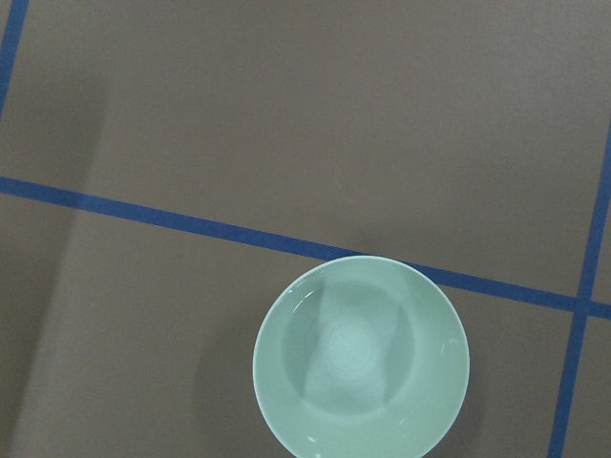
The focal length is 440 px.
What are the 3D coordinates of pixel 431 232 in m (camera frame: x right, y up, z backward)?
(0.081, 0.000, -0.289)

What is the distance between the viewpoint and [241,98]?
0.921 feet

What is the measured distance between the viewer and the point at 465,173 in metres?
0.291

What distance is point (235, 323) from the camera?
27.7 centimetres

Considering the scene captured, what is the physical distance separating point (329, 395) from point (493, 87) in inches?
8.92

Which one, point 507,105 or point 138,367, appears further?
point 507,105

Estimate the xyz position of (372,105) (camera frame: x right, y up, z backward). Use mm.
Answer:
(43, 82, -287)

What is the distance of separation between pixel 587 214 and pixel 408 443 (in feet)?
0.628

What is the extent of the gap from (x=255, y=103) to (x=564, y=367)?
0.266 metres

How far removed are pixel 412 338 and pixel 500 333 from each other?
6.0cm

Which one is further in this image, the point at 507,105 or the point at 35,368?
the point at 507,105

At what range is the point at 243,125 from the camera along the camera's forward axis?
0.281 m

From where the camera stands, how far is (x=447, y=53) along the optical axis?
29.2cm

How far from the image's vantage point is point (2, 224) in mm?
267

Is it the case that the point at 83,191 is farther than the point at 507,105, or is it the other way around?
the point at 507,105

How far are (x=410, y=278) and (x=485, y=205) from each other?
8.0 centimetres

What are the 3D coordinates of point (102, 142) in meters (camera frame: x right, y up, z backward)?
(-0.125, 0.055, -0.273)

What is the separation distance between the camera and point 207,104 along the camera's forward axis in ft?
0.915

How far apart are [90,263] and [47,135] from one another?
8.3cm

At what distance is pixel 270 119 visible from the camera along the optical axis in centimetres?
28.2

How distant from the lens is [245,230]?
279 millimetres
